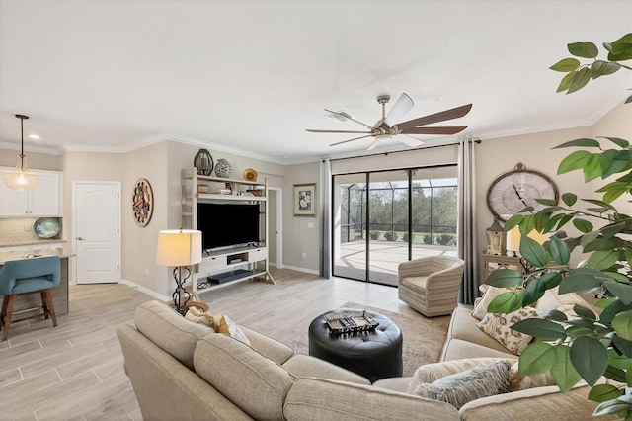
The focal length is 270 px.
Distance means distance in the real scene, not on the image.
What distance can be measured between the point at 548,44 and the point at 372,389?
8.43 ft

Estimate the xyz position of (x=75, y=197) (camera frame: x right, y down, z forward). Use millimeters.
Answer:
(-4453, -247, 5012)

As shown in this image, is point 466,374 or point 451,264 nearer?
point 466,374

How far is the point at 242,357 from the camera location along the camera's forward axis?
3.85 ft

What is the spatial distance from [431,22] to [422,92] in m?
1.06

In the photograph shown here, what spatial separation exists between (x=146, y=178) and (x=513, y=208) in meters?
5.88

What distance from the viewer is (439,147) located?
4.58 m

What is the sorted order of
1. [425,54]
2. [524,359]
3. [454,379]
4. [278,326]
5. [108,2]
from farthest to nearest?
[278,326] → [425,54] → [108,2] → [454,379] → [524,359]

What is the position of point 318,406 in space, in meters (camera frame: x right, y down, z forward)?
(0.01, 0.65, 0.90)

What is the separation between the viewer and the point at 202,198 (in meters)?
4.31

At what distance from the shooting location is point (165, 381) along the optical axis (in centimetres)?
128

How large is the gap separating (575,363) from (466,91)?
2984 mm

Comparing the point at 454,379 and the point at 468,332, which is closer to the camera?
the point at 454,379

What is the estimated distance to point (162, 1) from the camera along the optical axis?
1.57 metres

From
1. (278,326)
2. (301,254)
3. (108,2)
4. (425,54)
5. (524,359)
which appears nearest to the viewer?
(524,359)

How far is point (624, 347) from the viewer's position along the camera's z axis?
1.37 ft

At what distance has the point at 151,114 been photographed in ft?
11.1

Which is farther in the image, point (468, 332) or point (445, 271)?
point (445, 271)

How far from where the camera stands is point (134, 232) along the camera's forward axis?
16.1 ft

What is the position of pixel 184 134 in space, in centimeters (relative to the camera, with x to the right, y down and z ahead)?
(-208, -119, 427)

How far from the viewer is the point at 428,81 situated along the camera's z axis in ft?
8.28

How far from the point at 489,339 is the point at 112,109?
14.8 feet

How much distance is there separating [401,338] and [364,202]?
3.62m
